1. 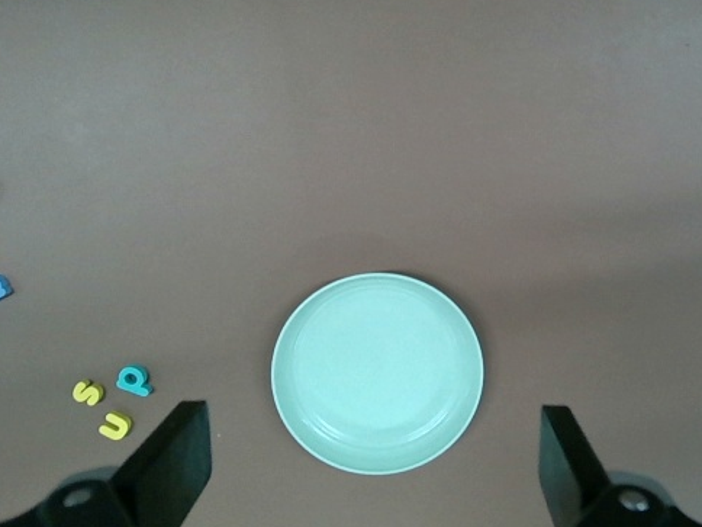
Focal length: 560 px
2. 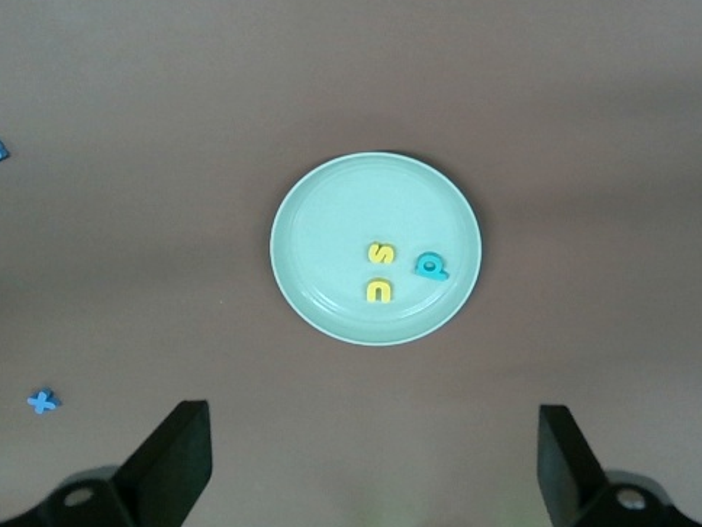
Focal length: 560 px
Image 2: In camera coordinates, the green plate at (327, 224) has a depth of 0.54 metres.
